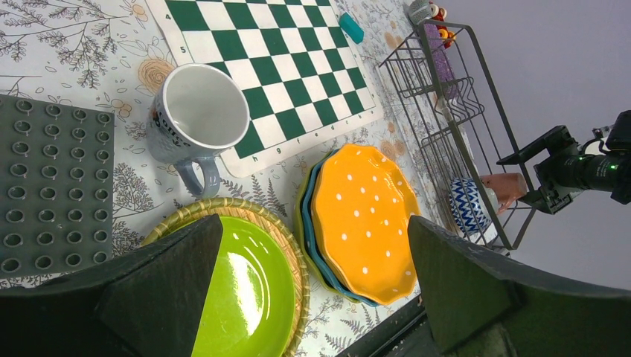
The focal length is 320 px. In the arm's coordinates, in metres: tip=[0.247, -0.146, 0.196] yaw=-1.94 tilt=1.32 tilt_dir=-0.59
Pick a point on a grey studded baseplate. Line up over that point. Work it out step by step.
Grey studded baseplate: at (56, 137)
Where the gripper would land: (176, 259)
Gap right in the image ≈ -0.105 m
Gap up in the image ≈ 0.080 m
Image right, in the arm's axes = (cos(yaw), sin(yaw)) = (cos(-1.94), sin(-1.94)) = (-0.361, -0.933)
Image up, in the arm's axes = (-sin(yaw), cos(yaw)) = (0.933, -0.361)
Move = gap right · image right + gap up · image up = -0.105 · (-0.361, -0.933) + 0.080 · (0.933, -0.361) = (0.113, 0.069) m
Goal = tip + move = (0.247, -0.146) + (0.113, 0.069) = (0.360, -0.077) m
Distance to move = √(0.113² + 0.069²) = 0.132 m
Already lined up (within 0.02 m)? 0.132 ≥ 0.02, so no
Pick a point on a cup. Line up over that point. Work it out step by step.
Cup: at (198, 120)
Where the gripper would land: (176, 259)
Gap right in the image ≈ -0.007 m (as if seen from straight overhead; perspective puts the point's pixel right of the landing spot)
Gap up in the image ≈ 0.128 m
Image right, in the arm's axes = (cos(yaw), sin(yaw)) = (cos(-1.94), sin(-1.94)) = (-0.361, -0.933)
Image up, in the arm's axes = (-sin(yaw), cos(yaw)) = (0.933, -0.361)
Move = gap right · image right + gap up · image up = -0.007 · (-0.361, -0.933) + 0.128 · (0.933, -0.361) = (0.122, -0.040) m
Goal = tip + move = (0.247, -0.146) + (0.122, -0.040) = (0.369, -0.186) m
Distance to move = √(0.122² + (-0.040)²) = 0.128 m
Already lined up (within 0.02 m)? 0.128 ≥ 0.02, so no
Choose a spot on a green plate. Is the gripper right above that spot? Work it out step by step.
Green plate: at (244, 329)
Where the gripper would land: (176, 259)
Gap right in the image ≈ 0.067 m
Gap up in the image ≈ -0.058 m
Image right, in the arm's axes = (cos(yaw), sin(yaw)) = (cos(-1.94), sin(-1.94)) = (-0.361, -0.933)
Image up, in the arm's axes = (-sin(yaw), cos(yaw)) = (0.933, -0.361)
Move = gap right · image right + gap up · image up = 0.067 · (-0.361, -0.933) + (-0.058) · (0.933, -0.361) = (-0.078, -0.042) m
Goal = tip + move = (0.247, -0.146) + (-0.078, -0.042) = (0.169, -0.188) m
Distance to move = √((-0.078)² + (-0.042)²) = 0.089 m
Lined up (within 0.02 m)? 0.089 ≥ 0.02, so no
